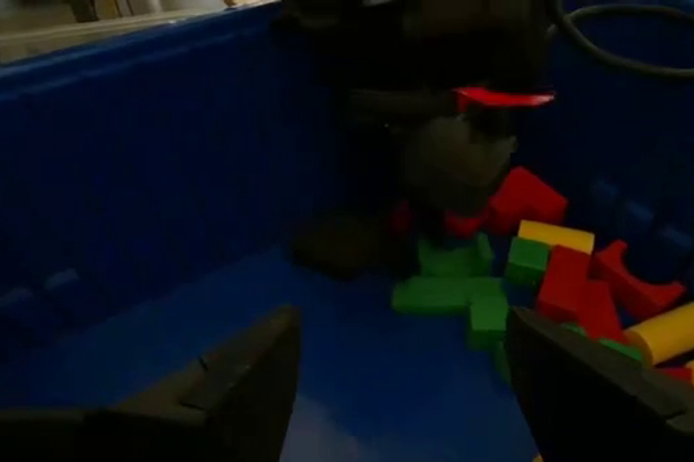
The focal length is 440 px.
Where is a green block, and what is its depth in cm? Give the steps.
Pixel: (528, 252)
Endpoints: (522, 285), (531, 241)
Size in pixels = √((531 - 522)² + (285 - 241)²) = 45 px
Physical size ≈ 3.7 cm
Distance = focal length × physical size / size in pixels = 440 × 3.7 / 45 = 36.2 cm
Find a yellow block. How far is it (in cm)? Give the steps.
Pixel: (686, 327)
Endpoints: (667, 313), (683, 352)
Size in pixels = √((683 - 667)² + (352 - 313)²) = 42 px
Physical size ≈ 2.8 cm
Distance = focal length × physical size / size in pixels = 440 × 2.8 / 42 = 29.3 cm
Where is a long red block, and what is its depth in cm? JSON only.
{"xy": [646, 299], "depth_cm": 33.0}
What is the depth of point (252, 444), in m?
0.07
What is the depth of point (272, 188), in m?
0.37
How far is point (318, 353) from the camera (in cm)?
34.1
